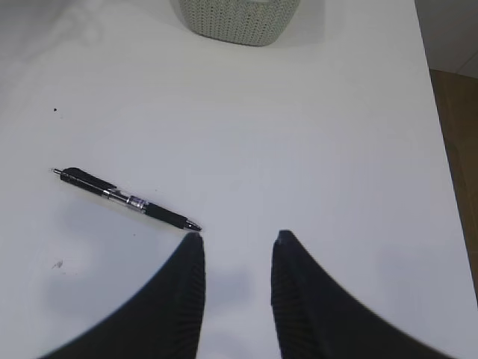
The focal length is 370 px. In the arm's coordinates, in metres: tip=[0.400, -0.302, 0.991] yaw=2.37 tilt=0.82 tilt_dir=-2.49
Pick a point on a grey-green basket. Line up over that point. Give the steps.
Grey-green basket: pixel (235, 19)
Spot straight below the gripper: (193, 286)
Offset right in the picture: about 0.037 m
Offset up in the picture: about 0.289 m
Picture right, in the arm's axes = (cos(yaw), sin(yaw)) = (cos(2.37), sin(2.37)) = (-0.717, 0.697)
Picture up, in the arm's axes = (-sin(yaw), cos(yaw)) = (-0.697, -0.717)
Move = offset right * picture right + offset up * picture up = 0.037 * (-0.717, 0.697) + 0.289 * (-0.697, -0.717) = (-0.228, -0.181) m
New position = tip + move = (0.400, -0.302) + (-0.228, -0.181) = (0.172, -0.483) m
Distance to move = sqrt((-0.228)^2 + (-0.181)^2) = 0.291 m
Lined up before moving (within 0.02 m)? 0.291 >= 0.02, so no
